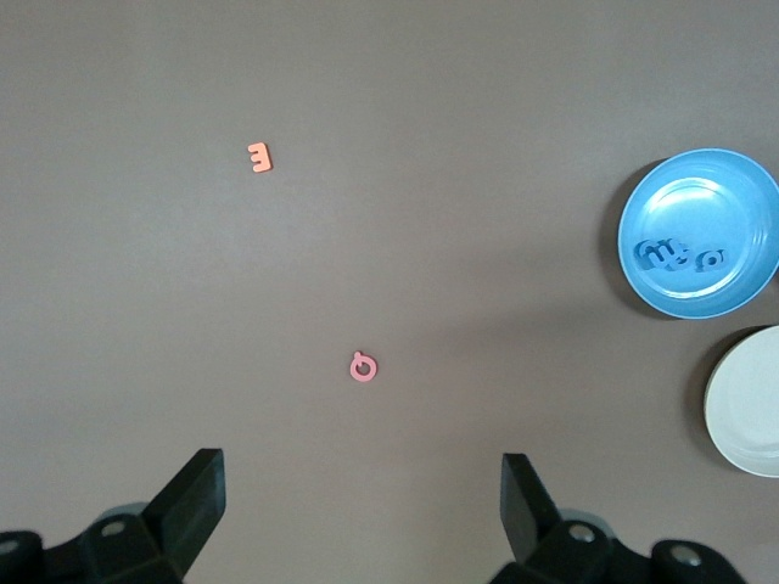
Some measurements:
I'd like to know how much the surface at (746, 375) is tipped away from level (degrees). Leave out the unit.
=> 5
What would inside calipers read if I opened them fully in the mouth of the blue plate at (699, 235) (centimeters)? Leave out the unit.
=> 19.0
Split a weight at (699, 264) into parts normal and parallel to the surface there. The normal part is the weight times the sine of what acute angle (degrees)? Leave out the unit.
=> 88
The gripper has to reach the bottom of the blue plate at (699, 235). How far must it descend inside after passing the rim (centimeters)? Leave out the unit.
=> 1.9
